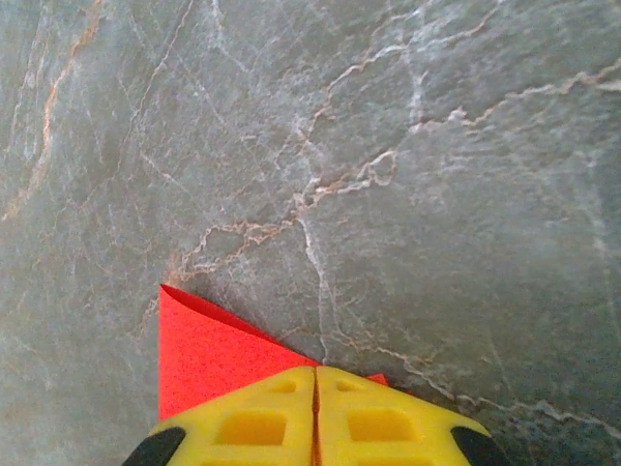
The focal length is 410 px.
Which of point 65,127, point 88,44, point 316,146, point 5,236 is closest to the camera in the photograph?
point 316,146

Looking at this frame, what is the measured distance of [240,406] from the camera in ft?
0.233

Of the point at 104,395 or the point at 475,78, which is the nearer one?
the point at 475,78

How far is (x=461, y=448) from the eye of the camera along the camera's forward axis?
0.190 ft

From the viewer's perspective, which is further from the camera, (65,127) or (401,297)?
(65,127)

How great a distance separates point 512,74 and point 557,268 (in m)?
0.031

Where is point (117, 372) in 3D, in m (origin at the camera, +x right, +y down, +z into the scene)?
(-0.079, 0.057, 0.167)

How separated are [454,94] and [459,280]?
0.104 ft

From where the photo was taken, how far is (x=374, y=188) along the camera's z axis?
3.12 inches

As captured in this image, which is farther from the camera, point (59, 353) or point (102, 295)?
point (59, 353)

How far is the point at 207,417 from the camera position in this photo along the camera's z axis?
0.067 meters

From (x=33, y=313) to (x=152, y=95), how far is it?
0.574 ft

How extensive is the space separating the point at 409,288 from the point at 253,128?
0.053 metres

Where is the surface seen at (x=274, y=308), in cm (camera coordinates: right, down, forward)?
(-0.9, 1.9, 10.2)

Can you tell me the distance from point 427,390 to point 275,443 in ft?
0.099

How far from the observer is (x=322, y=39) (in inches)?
3.26

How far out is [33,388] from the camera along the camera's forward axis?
0.249 m

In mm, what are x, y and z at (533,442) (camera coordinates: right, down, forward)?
(37, 35, 65)

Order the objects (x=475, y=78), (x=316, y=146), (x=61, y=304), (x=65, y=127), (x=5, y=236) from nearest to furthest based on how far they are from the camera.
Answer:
(x=475, y=78)
(x=316, y=146)
(x=65, y=127)
(x=61, y=304)
(x=5, y=236)

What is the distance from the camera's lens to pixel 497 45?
6.2 cm

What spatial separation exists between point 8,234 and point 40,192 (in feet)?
0.227

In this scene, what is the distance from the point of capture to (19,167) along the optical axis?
0.711 feet

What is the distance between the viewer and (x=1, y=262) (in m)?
0.262
